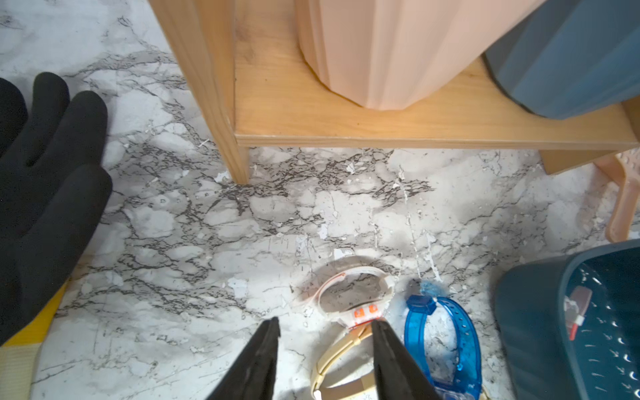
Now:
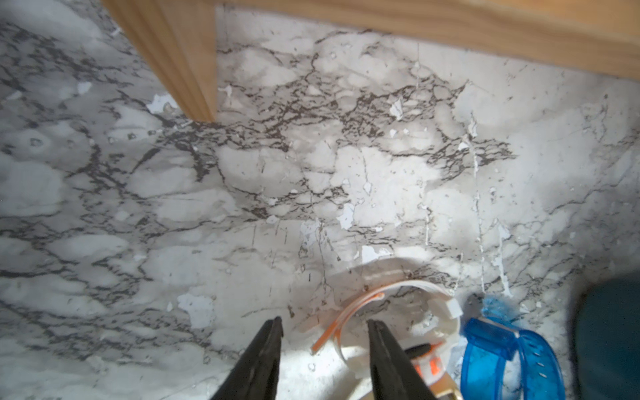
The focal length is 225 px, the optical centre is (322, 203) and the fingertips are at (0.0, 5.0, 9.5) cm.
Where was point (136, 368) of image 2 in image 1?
[205, 320]
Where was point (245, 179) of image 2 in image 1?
[264, 213]
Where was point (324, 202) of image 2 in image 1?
[309, 224]
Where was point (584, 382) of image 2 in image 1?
[505, 343]
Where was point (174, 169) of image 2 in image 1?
[227, 210]
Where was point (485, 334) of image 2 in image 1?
[420, 303]
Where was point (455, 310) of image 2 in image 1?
[391, 282]
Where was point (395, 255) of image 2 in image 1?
[356, 254]
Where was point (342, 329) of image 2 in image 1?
[323, 301]
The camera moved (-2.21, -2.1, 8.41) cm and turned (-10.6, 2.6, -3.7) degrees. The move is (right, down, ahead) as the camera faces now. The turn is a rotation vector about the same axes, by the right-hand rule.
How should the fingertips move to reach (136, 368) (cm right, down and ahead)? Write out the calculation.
Same point in image 1: (205, 320)
Lens distortion: small
With the camera's turn undone = (205, 320) rotated by (10.6, -2.6, 3.7) degrees = (195, 266)
Shift in y = 266 - 368 = -102 px
Pixels from centre = 266 - 203 = 63 px
Depth = (focal length × move down - pixels from centre × move ahead) / shift = (225 × (-2.1) - 63 × 8.41) / (-102) = (-472.5 - 529.83) / (-102) = -1002.33 / (-102) = 9.8 cm
Right of the camera ≈ -8.2 cm
Down from the camera ≈ 6.7 cm
Offset = (right, down, depth) - fingertips = (-8.2, 6.7, 9.8) - (0.0, 5.0, 9.5) = (-8.2, 1.7, 0.3) cm
Between the fingers? no
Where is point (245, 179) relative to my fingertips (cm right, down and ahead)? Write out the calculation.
Same point in image 1: (264, 213)
Lens distortion: small, but non-square pixels can throw off triangulation
Estimated depth ≈ 11.0 cm
Right of the camera = (x - centre x) × depth / focal length = (245 - 322) × 11.0 / 225 = -3.8 cm
Down from the camera = (y - centre y) × depth / focal length = (179 - 203) × 11.0 / 225 = -1.2 cm
Offset = (right, down, depth) - fingertips = (-3.8, -1.2, 11.0) - (0.0, 5.0, 9.5) = (-3.8, -6.2, 1.5) cm
Between the fingers? no
